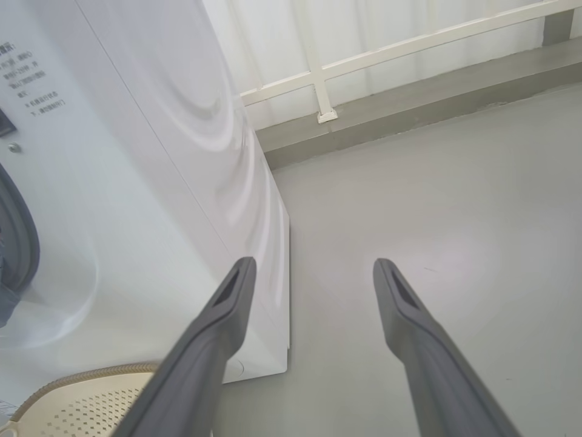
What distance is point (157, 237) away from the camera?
0.958ft

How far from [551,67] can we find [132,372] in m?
1.404

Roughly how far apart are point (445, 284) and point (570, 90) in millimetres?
915

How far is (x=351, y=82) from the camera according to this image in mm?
1191

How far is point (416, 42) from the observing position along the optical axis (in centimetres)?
104.7

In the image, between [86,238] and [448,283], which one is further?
[448,283]

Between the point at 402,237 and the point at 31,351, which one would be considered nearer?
the point at 31,351

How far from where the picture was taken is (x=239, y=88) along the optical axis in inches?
45.19

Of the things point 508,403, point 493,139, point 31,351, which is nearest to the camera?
point 508,403

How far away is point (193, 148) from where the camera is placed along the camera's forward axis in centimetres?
35.9

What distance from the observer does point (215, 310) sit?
3.22 inches

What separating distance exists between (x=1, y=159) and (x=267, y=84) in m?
1.004

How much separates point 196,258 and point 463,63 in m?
1.317

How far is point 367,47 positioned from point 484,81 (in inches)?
16.52

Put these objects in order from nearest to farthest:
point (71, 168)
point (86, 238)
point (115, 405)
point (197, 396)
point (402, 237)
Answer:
point (197, 396)
point (71, 168)
point (86, 238)
point (115, 405)
point (402, 237)

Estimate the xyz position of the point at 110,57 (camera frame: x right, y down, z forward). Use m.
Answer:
(-0.147, -0.130, 0.252)

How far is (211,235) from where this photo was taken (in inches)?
13.47

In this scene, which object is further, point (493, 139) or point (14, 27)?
point (493, 139)

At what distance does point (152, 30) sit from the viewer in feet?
1.104

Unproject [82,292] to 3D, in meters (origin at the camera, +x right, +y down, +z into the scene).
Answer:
(-0.254, 0.089, 0.359)

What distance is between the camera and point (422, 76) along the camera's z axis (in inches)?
46.64

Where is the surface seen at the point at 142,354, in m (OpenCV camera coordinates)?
(-0.216, 0.195, 0.419)

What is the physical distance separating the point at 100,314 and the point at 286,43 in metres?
1.047
